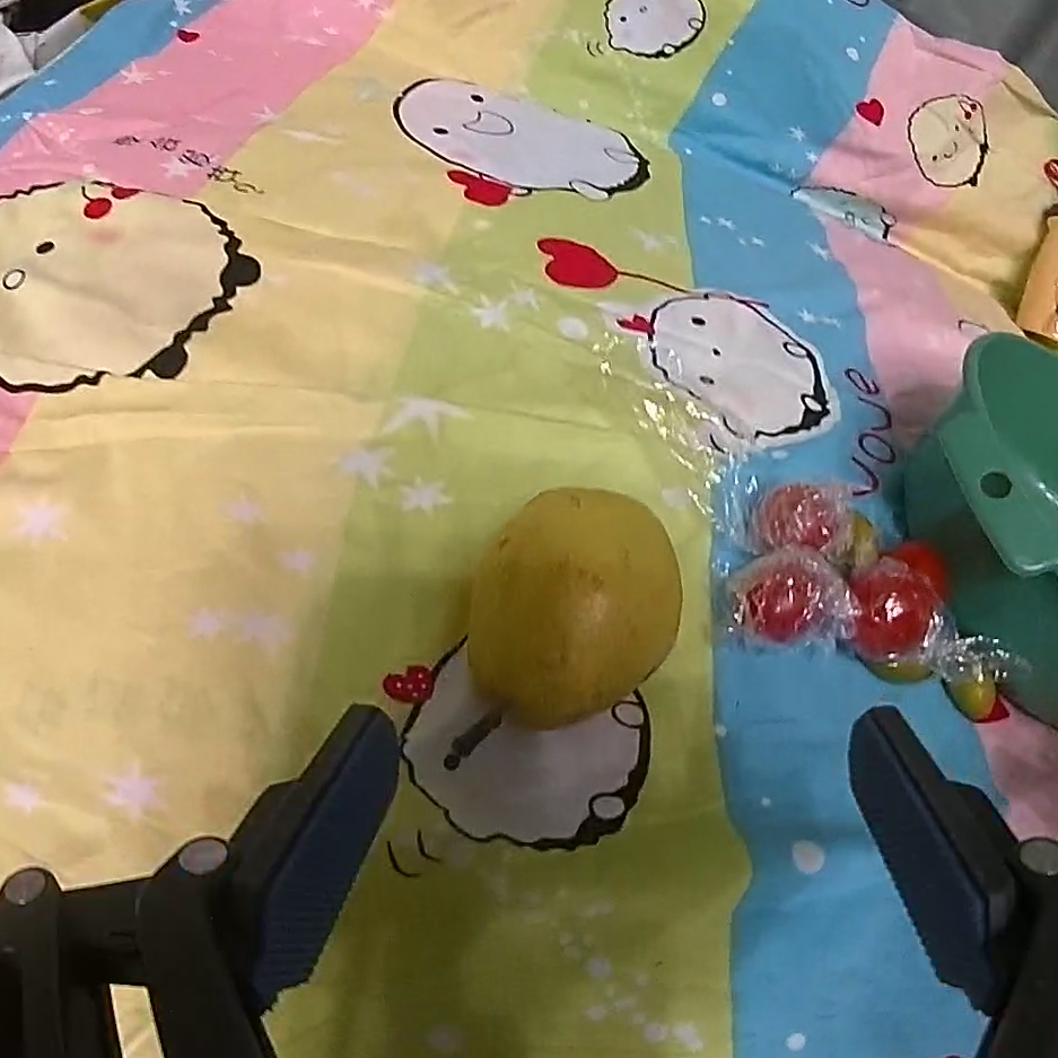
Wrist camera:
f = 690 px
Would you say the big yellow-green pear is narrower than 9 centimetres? Yep
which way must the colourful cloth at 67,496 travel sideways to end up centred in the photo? right
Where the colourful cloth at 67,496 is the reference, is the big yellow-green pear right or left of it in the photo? right
